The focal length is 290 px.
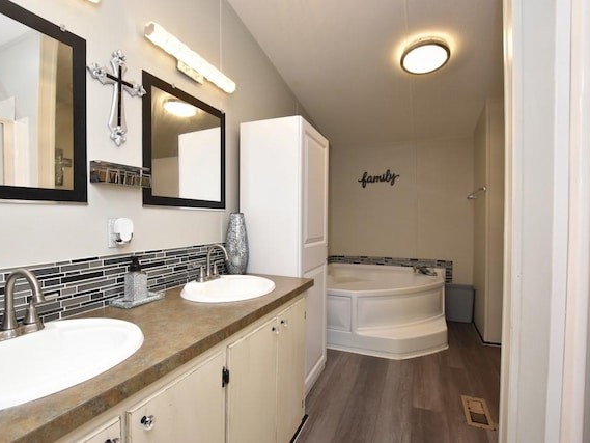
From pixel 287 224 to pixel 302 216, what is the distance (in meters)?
0.11

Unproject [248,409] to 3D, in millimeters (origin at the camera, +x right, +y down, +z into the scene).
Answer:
(-178, 713, 1118)

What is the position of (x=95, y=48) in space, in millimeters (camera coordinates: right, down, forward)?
(-756, -657, 1112)

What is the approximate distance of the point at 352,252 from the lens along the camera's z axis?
14.7 ft

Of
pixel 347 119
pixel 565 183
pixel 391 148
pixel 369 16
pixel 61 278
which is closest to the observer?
pixel 565 183

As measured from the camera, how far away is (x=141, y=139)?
1.32 m

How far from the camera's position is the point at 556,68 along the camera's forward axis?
0.83 m

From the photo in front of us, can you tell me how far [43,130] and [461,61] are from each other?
273cm

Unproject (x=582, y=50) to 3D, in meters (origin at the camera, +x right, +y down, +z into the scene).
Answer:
(0.72, -0.43, 0.75)

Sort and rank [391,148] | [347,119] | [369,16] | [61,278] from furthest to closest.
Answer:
[391,148]
[347,119]
[369,16]
[61,278]

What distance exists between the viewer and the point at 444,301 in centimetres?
350

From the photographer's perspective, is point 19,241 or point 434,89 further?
point 434,89

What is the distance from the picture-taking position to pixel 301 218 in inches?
72.8

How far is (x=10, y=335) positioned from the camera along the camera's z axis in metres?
0.76

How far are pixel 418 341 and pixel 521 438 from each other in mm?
1856

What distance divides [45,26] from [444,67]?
2.60 m

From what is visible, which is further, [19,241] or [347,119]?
[347,119]

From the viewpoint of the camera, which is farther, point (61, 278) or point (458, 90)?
point (458, 90)

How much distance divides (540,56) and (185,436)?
1.52m

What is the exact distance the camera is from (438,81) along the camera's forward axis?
2643mm

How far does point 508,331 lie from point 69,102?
5.67ft

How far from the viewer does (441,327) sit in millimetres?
2958

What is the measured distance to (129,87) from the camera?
4.08 ft
